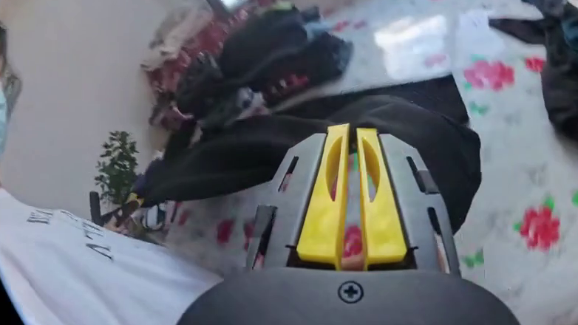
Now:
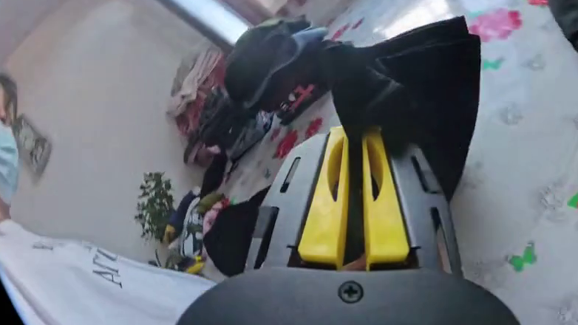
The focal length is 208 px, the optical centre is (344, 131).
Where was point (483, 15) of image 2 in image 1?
[481, 61]
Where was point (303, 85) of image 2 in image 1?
[297, 74]
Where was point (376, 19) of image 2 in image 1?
[380, 27]
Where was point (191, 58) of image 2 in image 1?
[179, 13]
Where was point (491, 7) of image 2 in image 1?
[490, 55]
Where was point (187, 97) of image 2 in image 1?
[167, 54]
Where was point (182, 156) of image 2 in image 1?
[148, 116]
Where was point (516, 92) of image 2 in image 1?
[494, 141]
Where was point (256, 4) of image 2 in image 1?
out of view
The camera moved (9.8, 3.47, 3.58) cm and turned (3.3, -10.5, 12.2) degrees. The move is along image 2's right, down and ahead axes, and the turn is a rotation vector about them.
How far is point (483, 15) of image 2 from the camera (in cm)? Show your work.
Match in image 1: (481, 61)
Lens distortion: too large to triangulate
Depth ≈ 47.3 cm
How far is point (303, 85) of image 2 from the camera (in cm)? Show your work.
Match in image 1: (297, 74)
Lens distortion: small
With the camera's turn undone = (297, 74) rotated by (-3.3, 10.5, -12.2) degrees = (327, 95)
Disparity in x = 327 − 303 = 24 px
Pixels from centre = 327 − 344 = -17 px
Depth = (focal length × move right − pixels from centre × move ahead) ÷ disparity = (208 × 9.8 − (-17) × 3.58) ÷ 24 = (2038.4 − (-60.86)) ÷ 24 = 2099.26 ÷ 24 = 87.5 cm
